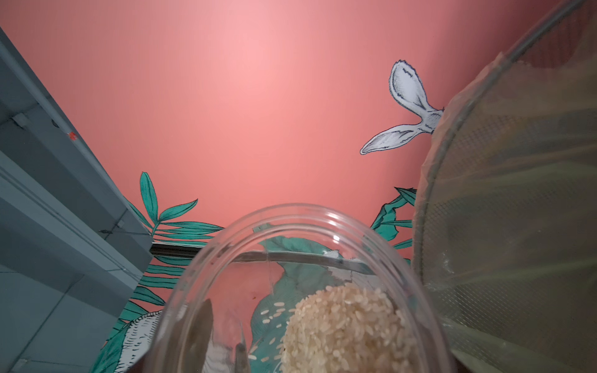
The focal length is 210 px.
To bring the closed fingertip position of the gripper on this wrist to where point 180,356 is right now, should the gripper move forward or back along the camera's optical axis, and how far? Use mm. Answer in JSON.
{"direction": "back", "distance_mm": 23}

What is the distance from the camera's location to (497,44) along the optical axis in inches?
11.47

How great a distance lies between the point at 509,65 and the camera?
0.431 feet

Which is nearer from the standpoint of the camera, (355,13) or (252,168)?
(355,13)

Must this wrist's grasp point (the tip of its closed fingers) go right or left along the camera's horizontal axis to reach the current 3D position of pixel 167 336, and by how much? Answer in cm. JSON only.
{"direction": "left", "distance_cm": 4.7}

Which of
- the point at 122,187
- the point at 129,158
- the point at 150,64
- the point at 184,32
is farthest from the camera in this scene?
the point at 122,187

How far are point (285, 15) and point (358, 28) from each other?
0.348 feet

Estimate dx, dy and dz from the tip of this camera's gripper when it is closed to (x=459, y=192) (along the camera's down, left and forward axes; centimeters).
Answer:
(-5.0, -15.0, 9.7)

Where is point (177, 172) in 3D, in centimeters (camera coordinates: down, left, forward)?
(-4.6, 30.5, 53.6)

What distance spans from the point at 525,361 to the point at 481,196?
0.118 m

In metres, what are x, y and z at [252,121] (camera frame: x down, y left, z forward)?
(-0.132, 0.087, 0.418)

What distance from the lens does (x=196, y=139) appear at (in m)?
0.464

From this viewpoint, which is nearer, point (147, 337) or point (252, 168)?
point (252, 168)

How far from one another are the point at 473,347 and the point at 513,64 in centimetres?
19.2

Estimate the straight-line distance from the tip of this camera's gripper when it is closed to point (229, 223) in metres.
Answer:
0.608

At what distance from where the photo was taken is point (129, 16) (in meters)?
0.323

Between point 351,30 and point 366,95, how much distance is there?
0.096 metres

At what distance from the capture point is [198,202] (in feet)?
1.999

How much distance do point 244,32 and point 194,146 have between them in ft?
0.840

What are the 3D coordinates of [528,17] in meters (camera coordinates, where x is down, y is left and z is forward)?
(-0.210, -0.300, 0.269)

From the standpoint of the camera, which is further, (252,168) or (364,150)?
(252,168)

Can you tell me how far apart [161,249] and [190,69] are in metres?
0.643

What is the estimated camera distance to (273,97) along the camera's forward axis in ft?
1.254

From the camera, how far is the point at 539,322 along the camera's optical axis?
0.169 metres

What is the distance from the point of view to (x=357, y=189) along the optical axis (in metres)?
0.511

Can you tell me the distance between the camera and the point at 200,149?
48.2 centimetres

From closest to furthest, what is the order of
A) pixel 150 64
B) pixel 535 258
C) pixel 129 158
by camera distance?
pixel 535 258
pixel 150 64
pixel 129 158
